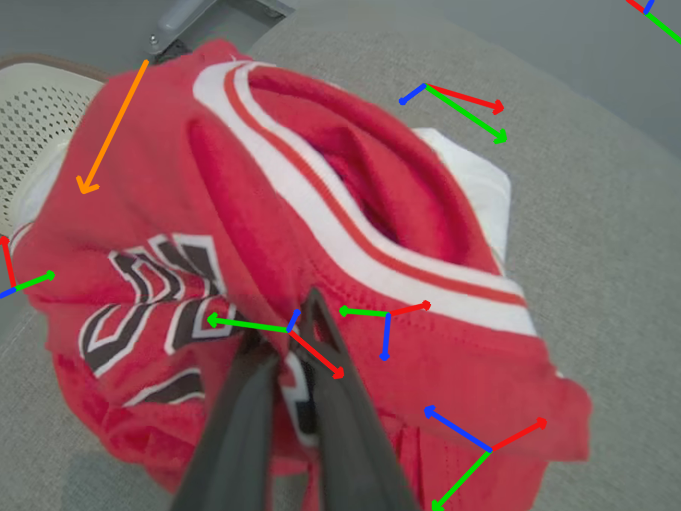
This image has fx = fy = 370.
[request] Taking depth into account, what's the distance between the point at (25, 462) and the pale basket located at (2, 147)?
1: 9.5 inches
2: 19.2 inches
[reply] 2
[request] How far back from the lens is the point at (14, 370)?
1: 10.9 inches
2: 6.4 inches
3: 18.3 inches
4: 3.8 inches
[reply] 2
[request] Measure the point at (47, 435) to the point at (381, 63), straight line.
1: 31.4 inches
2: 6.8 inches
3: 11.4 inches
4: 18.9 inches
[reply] 3
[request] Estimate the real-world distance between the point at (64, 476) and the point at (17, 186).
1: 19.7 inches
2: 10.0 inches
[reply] 1
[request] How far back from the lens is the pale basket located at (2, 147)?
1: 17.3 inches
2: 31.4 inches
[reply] 1
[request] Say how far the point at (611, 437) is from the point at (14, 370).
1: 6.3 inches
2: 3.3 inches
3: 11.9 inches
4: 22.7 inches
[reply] 3
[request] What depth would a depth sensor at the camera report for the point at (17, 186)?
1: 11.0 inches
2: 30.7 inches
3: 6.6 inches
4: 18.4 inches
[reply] 4
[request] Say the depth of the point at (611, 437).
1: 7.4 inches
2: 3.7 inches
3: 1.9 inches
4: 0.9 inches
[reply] 1
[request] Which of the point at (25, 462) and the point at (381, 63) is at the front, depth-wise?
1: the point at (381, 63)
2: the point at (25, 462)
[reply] 2
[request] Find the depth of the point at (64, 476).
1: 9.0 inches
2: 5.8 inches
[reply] 2
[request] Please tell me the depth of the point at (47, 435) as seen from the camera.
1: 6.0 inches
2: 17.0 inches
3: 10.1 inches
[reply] 1
